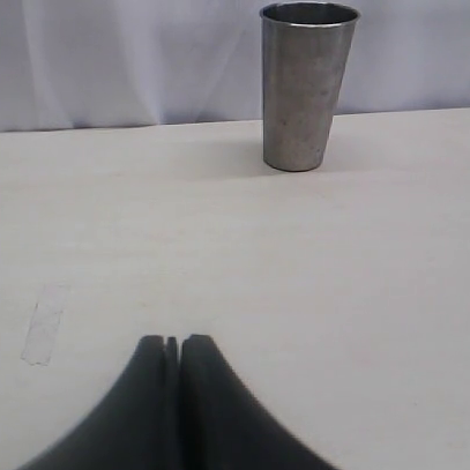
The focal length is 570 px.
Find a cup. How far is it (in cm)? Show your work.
Position in the image: (305, 83)
Opposite edges: (261, 87), (341, 87)
Span in the image = 341 - 261 = 80 px
Physical span ≈ 7.2 cm
Depth = focal length · physical span / span in the image = 570 · 7.2 / 80 = 51.3 cm
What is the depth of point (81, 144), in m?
0.621
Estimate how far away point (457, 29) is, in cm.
65.1
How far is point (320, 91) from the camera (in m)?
0.510
